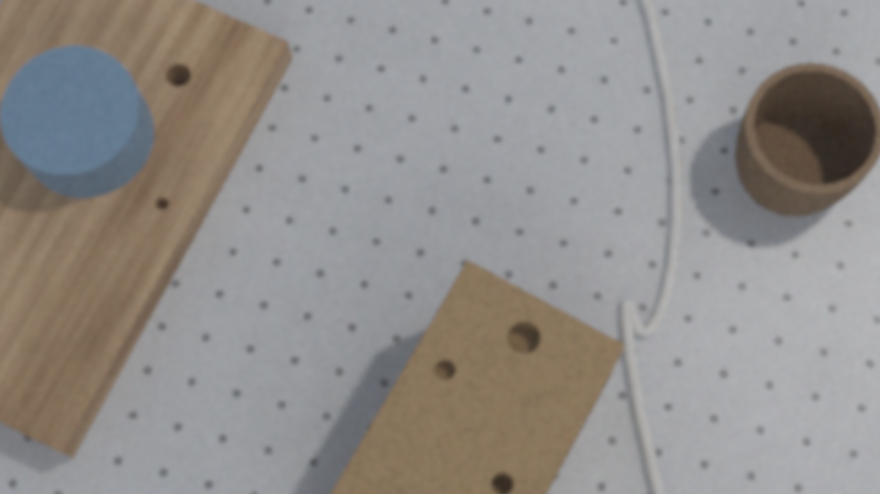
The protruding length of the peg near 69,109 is 0.03 meters.
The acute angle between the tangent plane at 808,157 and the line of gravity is 90°.
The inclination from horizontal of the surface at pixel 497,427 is 0°.
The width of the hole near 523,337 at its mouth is 0.01 meters.
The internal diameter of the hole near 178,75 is 0.01 meters.
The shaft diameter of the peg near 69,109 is 0.05 meters.
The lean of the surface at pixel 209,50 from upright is 90°.
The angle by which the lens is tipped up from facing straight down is 16°.
